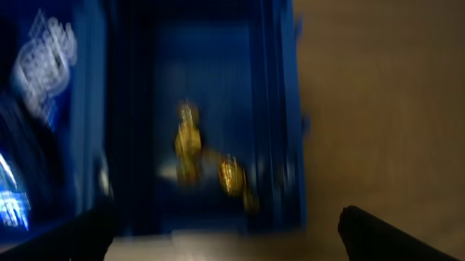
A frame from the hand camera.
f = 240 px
Input: Determine how far the end effector tips are from the gold foil-wrapped candy at pixel column 187, row 142. (in inches)
Output: 3.4
